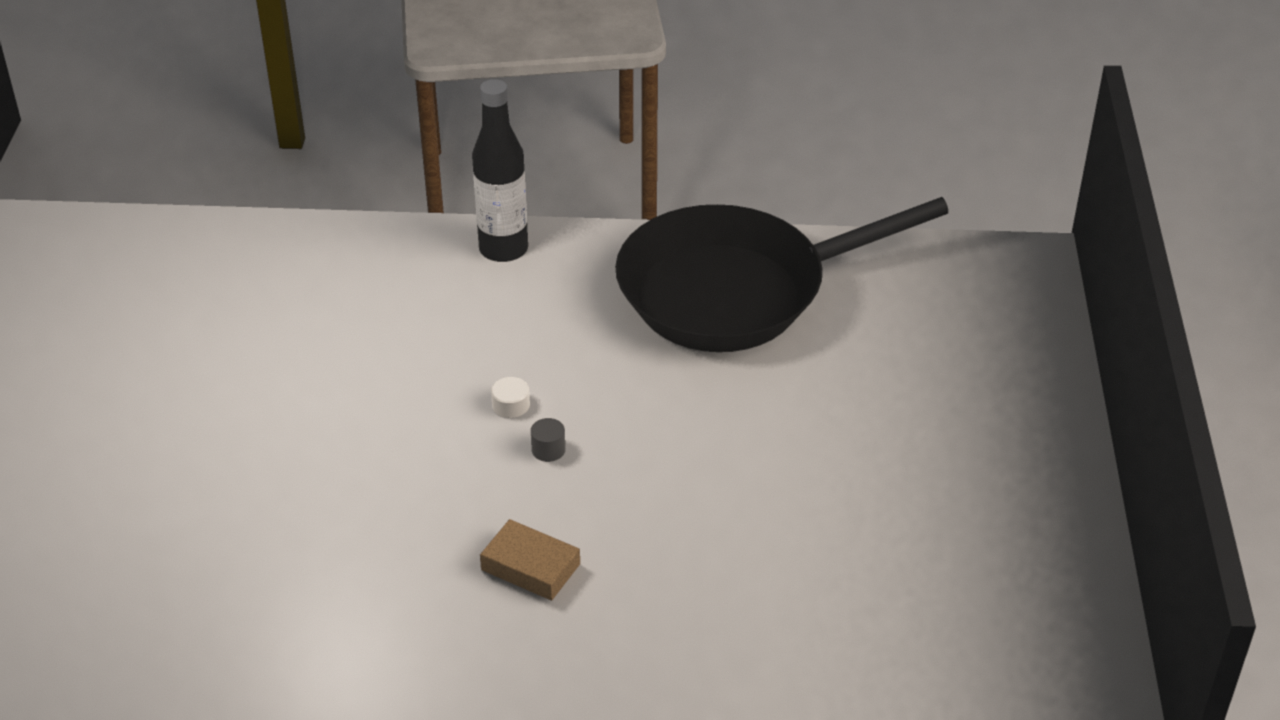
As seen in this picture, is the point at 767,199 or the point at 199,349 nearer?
the point at 199,349

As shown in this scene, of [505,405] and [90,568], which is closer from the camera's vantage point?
[90,568]

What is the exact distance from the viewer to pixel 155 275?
226.8 centimetres

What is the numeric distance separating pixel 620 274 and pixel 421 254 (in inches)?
10.18

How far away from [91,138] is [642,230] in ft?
6.22

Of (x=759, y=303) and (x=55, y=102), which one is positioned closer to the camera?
(x=759, y=303)

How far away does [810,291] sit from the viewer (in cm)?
219.9

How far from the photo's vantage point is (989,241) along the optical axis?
7.595 ft

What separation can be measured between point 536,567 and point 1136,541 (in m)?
0.61

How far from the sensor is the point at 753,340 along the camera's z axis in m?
2.15

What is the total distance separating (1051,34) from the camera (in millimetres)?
4063

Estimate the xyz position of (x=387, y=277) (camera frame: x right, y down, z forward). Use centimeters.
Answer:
(-30.0, -9.8, 226.5)

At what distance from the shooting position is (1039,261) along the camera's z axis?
7.502 ft

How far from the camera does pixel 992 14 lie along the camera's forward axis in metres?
4.12

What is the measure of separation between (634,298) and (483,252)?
0.21 metres

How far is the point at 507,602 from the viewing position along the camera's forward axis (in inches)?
74.57

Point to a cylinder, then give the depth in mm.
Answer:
(548, 439), 2021 mm

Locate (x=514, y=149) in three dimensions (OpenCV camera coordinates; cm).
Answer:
(-14.4, -24.2, 219.5)
